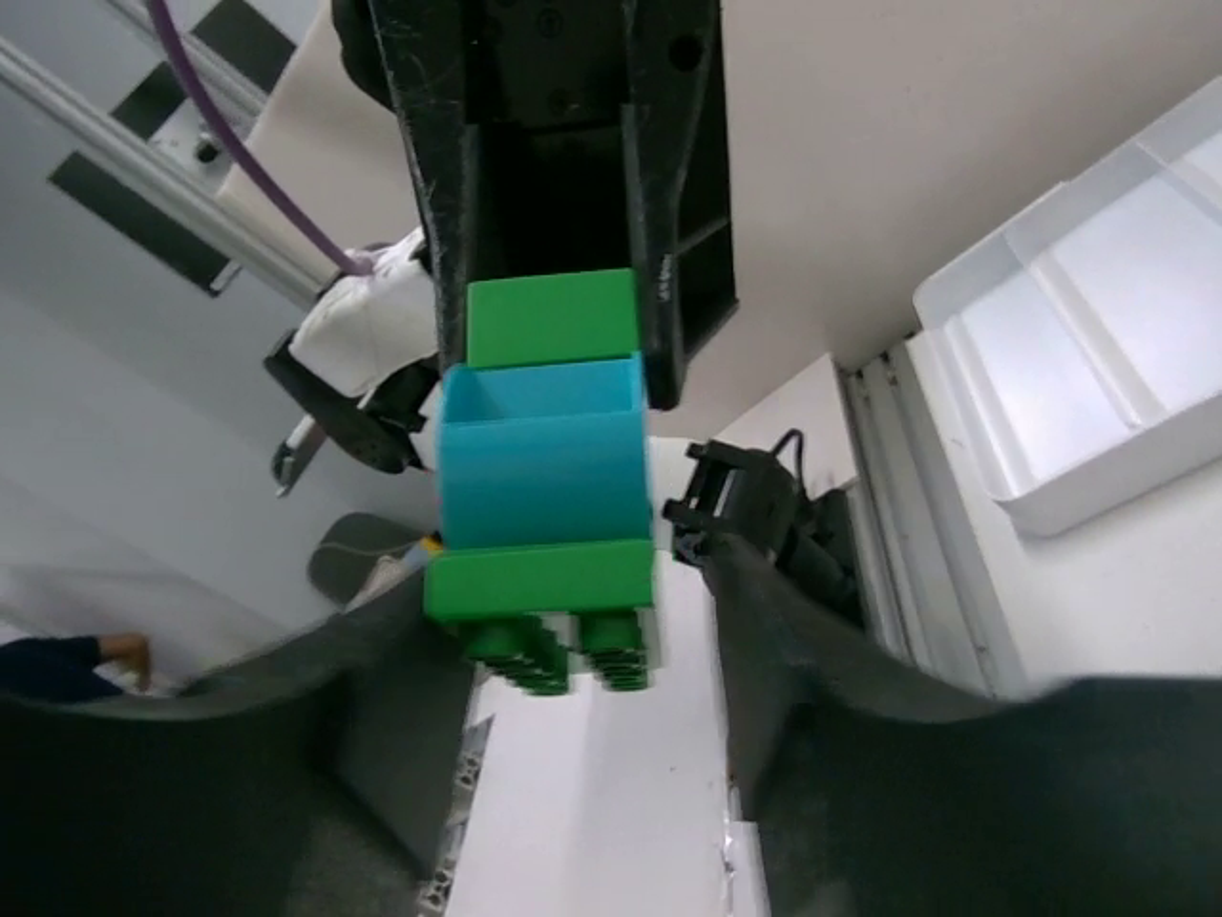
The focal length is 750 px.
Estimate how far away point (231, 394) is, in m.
2.61
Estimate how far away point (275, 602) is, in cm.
267.3
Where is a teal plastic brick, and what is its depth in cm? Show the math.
Position in the image: (541, 444)
Edge pixels: (440, 458), (644, 446)
Size in pixels = sqrt((644 - 440)^2 + (458 - 446)^2) = 204 px
Actual size ≈ 3.0 cm
Distance = focal length * actual size / size in pixels = 750 * 3.0 / 204 = 11.0 cm
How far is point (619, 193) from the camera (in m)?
0.20
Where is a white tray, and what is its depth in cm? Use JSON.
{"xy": [1075, 325], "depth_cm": 51.6}
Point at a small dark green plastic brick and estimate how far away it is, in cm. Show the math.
Position in the image: (558, 316)
Edge pixels: (469, 326), (635, 312)
Size in pixels = sqrt((635 - 469)^2 + (326 - 312)^2) = 167 px
Actual size ≈ 3.0 cm
Distance = focal length * actual size / size in pixels = 750 * 3.0 / 167 = 13.5 cm
